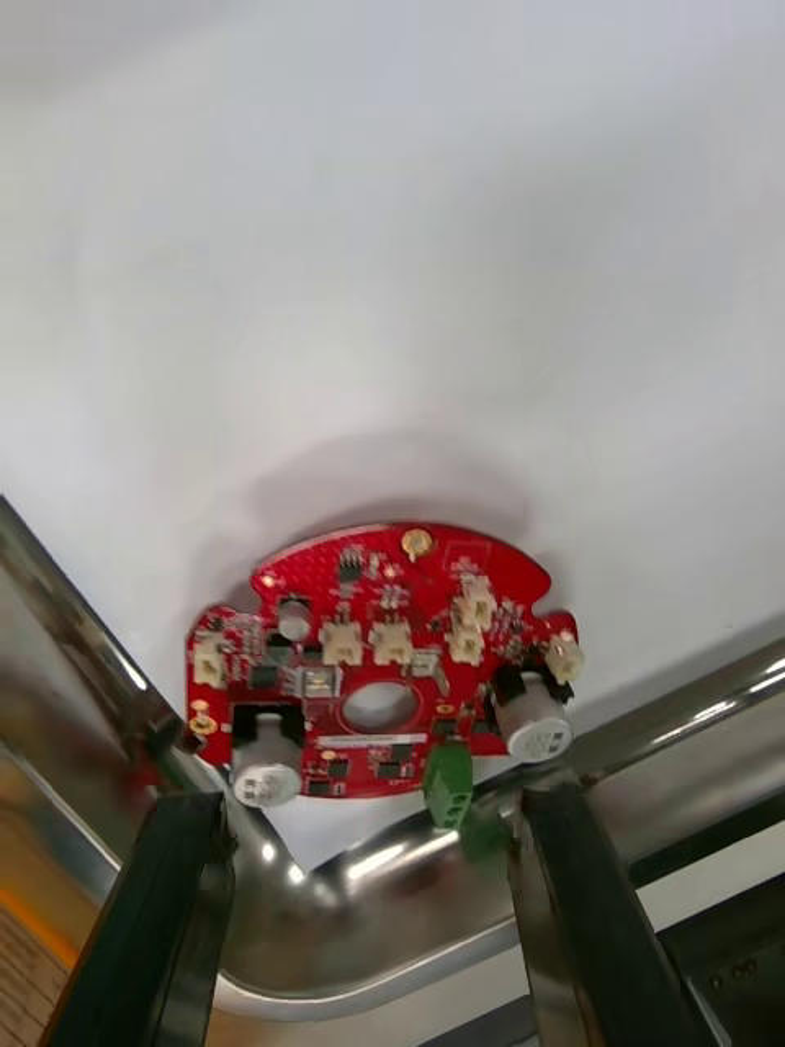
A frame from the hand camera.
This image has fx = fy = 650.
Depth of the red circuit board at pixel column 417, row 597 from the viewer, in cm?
14.0
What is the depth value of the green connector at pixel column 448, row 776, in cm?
16.3
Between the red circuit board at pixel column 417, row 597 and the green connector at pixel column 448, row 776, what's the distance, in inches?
2.1
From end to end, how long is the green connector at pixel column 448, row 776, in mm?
21
